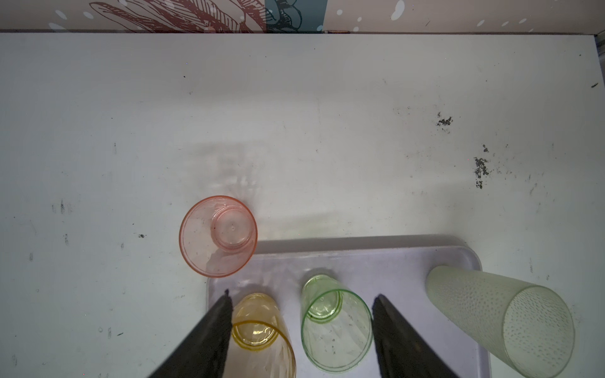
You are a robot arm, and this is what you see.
<question>What is the lateral distance, with direction, from the gripper tips to the tray at <387, 271> (millimeters)? Just the number. Use signs: + is left.</question>
<answer>-125</answer>
<question>how far forward must the claw go to be level with the pink dimpled plastic tumbler at <217, 235>
Measure in millimeters. Just the number.</question>
<answer>159</answer>
<question>How far is the pink dimpled plastic tumbler at <217, 235> displaced sideways from the gripper fingers (millimeters)? Just the number. Positive means left.</question>
<answer>106</answer>
<question>how far do the fingers have to go forward to get to the tray at <387, 271>
Measure in millimeters. Just the number.</question>
<answer>155</answer>
